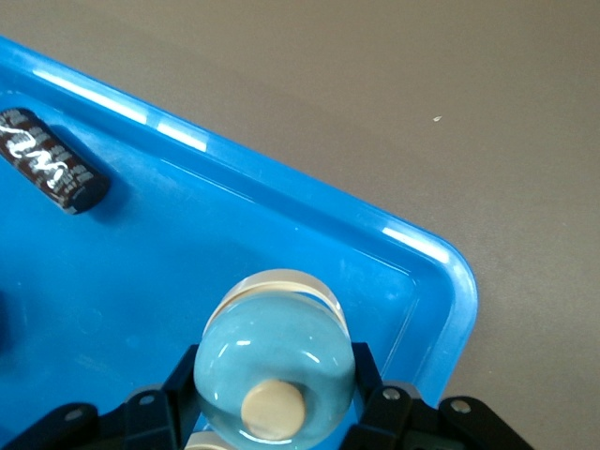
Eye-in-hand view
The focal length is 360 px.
What is the depth value of the point at (349, 43)?
The point at (349, 43) is at a depth of 21.8 cm.

Taking depth into account, what's the distance between the point at (560, 22) and the blue bell @ (282, 337)?
Measured in 3D, the distance from the point at (560, 22) to the blue bell @ (282, 337) is 24.5 cm.

The point at (349, 43) and the point at (524, 84): distance?
A straight line from the point at (349, 43) to the point at (524, 84) would be 10.8 cm long.

